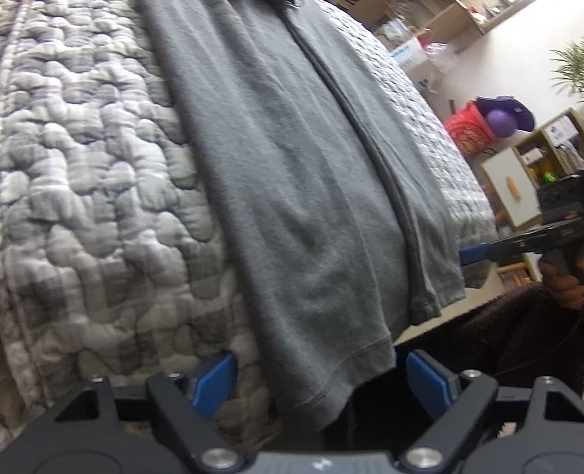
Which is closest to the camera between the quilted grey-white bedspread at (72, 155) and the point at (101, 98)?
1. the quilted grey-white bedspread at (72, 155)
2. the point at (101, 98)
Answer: 1
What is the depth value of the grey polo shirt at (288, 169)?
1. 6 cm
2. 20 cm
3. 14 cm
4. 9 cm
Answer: 2
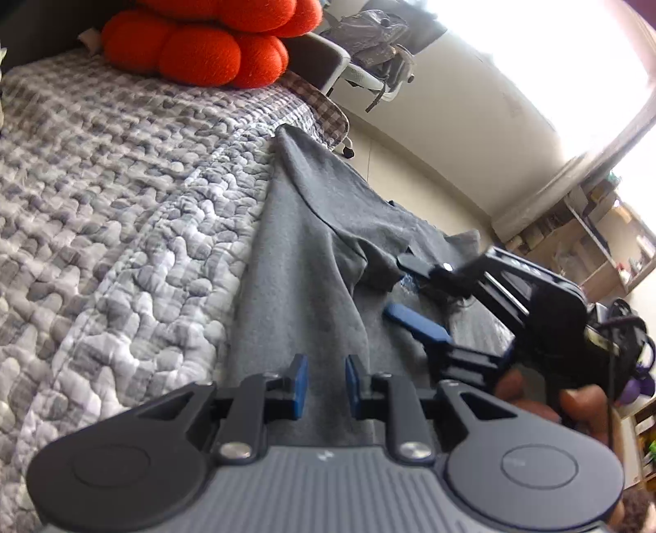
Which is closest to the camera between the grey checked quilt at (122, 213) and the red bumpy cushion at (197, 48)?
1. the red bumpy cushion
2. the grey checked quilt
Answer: 2
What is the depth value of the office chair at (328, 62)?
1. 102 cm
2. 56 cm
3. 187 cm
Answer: 2
